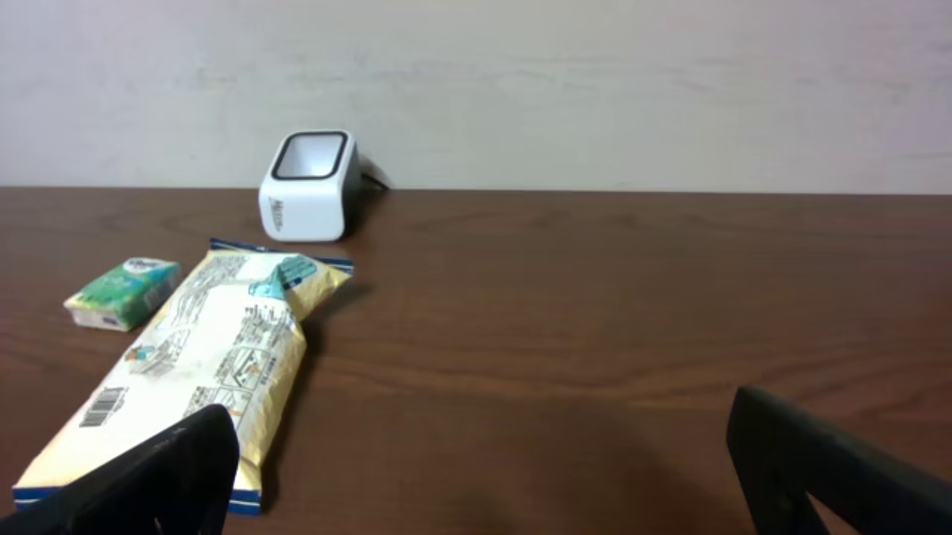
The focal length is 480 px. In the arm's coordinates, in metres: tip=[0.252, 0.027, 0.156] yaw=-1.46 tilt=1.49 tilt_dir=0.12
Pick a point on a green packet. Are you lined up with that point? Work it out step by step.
Green packet: pixel (116, 302)
Spot straight below the gripper: below the image
Gap right in the image: about -0.288 m
Gap up in the image: about 0.246 m
Image right, in the arm's axes = (cos(yaw), sin(yaw)) = (cos(-1.46), sin(-1.46)) = (0.111, -0.994)
Image up, in the arm's axes = (-sin(yaw), cos(yaw)) = (0.994, 0.111)
Move = gap right * image right + gap up * image up = -0.288 * (0.111, -0.994) + 0.246 * (0.994, 0.111) = (0.213, 0.314) m
New position = tip + move = (0.252, 0.027) + (0.213, 0.314) = (0.465, 0.341) m
Distance to move = sqrt(0.213^2 + 0.314^2) = 0.379 m
Lined up (within 0.02 m)? 0.379 >= 0.02, so no
